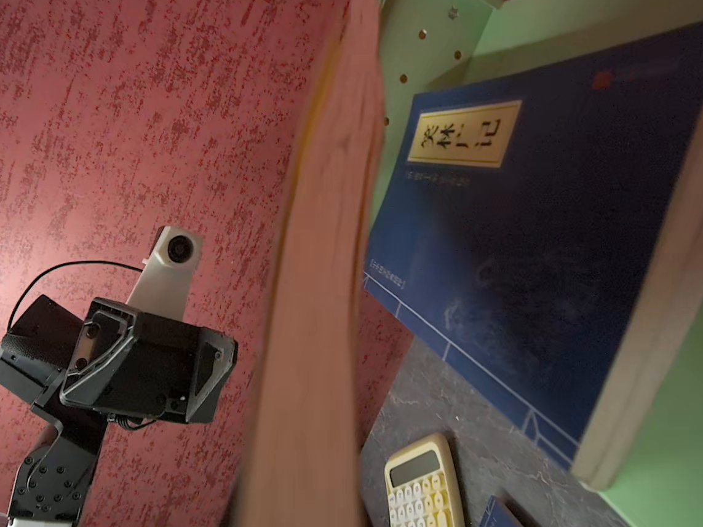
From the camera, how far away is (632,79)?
0.480ft

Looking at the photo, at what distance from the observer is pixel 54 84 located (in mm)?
505

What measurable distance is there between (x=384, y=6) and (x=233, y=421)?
680 millimetres

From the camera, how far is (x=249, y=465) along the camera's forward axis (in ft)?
0.239

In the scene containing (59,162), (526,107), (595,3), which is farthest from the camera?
(59,162)

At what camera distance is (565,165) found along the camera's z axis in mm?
167

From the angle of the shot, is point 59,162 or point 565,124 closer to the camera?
point 565,124

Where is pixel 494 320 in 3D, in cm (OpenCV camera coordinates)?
(5.6, 2.1, 18.4)

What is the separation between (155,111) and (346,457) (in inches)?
24.14

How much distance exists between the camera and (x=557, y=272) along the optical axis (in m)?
0.162

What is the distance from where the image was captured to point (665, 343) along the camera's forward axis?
0.457ft

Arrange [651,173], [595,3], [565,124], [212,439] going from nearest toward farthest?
[651,173], [565,124], [595,3], [212,439]

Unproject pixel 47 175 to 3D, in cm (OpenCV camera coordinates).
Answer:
(-44.4, -11.9, 53.5)

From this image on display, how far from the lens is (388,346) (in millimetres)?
798

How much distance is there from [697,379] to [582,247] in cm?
4.4

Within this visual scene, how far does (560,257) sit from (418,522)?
0.520 m

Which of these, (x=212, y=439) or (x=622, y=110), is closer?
(x=622, y=110)

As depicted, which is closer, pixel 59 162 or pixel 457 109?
pixel 457 109

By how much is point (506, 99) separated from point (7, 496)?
0.908 m

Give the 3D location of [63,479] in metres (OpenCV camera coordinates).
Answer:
(-0.059, 0.041, 0.081)

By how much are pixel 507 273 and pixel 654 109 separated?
7.2 centimetres

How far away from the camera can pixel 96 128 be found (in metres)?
0.539

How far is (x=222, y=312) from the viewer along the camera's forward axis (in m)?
0.681
